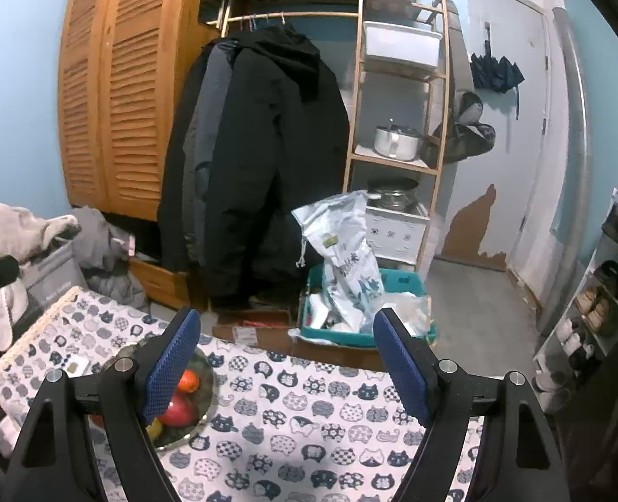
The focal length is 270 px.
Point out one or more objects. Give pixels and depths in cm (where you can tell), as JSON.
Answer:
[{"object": "shoe rack", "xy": [602, 291]}, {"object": "bowl", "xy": [208, 388], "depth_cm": 41.8}]

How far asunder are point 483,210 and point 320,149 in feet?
4.39

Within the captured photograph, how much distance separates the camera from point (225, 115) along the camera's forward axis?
0.57 metres

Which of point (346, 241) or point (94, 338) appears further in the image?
point (346, 241)

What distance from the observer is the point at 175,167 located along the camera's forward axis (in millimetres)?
651

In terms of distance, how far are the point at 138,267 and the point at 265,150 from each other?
0.78 metres

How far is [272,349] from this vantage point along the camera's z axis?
86.8 centimetres

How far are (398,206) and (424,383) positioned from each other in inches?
34.85

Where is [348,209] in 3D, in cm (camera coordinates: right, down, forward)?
(10.6, -11.0, 69.5)

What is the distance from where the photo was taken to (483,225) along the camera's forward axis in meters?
1.52

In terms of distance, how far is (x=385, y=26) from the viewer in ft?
1.72

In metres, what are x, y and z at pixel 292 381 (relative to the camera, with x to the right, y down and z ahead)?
(-0.028, 0.244, 0.456)

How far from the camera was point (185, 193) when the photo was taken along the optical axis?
653 millimetres

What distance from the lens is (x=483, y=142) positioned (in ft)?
2.17

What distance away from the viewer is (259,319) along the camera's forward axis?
3.106 feet

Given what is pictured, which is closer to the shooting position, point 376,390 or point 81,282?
point 376,390

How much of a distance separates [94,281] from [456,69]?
1.50 m

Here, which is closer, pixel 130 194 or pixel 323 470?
pixel 323 470
